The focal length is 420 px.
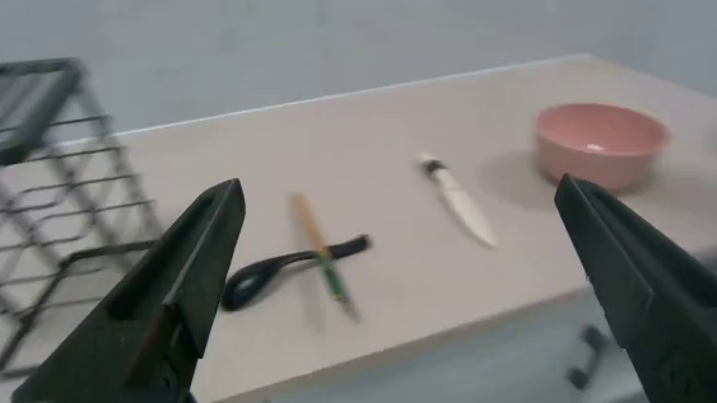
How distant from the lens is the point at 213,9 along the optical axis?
66.6 cm

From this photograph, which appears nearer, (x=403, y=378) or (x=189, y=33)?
(x=403, y=378)

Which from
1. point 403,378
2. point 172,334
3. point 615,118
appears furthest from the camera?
point 615,118

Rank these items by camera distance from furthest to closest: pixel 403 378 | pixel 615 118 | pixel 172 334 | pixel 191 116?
pixel 191 116 → pixel 615 118 → pixel 403 378 → pixel 172 334

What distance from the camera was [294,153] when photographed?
61.6 centimetres

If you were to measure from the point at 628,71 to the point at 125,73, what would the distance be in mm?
924

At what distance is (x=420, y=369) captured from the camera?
0.37 m

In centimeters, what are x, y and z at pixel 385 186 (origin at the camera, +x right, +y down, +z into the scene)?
(3.3, -1.9, 51.8)

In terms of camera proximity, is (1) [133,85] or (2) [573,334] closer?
(2) [573,334]

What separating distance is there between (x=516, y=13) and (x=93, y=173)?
2.601 feet

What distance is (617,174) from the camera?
44.7 cm

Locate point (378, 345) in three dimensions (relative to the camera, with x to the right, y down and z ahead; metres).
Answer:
(0.016, 0.110, 0.316)

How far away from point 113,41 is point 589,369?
0.81 meters

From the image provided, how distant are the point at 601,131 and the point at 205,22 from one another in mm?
612

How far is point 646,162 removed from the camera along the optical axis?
0.43 meters

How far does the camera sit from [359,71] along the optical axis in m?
0.79

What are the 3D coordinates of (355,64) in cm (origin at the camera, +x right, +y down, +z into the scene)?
(-0.5, -25.5, 77.6)

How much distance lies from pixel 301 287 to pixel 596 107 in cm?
44.2

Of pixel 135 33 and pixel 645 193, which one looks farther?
pixel 135 33

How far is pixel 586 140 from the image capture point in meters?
0.54

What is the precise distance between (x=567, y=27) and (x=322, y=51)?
20.44 inches

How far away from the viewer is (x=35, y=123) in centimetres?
27.0

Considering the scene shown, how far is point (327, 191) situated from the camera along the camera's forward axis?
0.52 m
